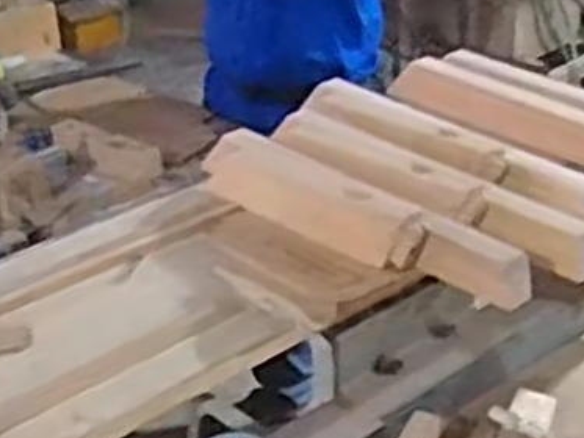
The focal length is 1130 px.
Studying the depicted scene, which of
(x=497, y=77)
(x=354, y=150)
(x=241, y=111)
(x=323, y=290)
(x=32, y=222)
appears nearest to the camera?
(x=323, y=290)

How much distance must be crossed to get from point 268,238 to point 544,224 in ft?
0.870

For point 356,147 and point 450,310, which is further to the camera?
point 450,310

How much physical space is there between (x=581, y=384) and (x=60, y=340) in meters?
0.628

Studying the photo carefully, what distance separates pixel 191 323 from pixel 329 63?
2.453 ft

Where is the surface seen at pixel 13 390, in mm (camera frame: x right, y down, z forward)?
(-235, 145, 948)

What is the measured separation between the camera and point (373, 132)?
117.8 cm

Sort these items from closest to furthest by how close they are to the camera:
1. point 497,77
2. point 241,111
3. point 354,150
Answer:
point 354,150
point 497,77
point 241,111

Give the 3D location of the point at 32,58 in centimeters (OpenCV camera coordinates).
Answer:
(-47.0, -29.0, 204.4)

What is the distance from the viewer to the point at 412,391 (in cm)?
122.3

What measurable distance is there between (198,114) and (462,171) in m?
0.772

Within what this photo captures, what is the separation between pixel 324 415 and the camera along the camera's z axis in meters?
1.162

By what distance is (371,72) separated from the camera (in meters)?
1.710

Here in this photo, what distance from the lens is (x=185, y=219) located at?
3.769ft

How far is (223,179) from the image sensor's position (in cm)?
121.8

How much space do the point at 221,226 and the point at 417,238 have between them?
217 millimetres

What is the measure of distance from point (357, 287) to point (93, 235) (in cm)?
30.8

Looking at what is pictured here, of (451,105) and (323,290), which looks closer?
(323,290)

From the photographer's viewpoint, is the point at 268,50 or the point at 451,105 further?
the point at 268,50

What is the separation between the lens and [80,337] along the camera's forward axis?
101.1cm

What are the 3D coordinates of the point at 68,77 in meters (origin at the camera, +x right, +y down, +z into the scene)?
(-0.412, -0.260, 2.079)

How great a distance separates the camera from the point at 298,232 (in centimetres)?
111.8

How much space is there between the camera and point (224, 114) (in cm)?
181.0
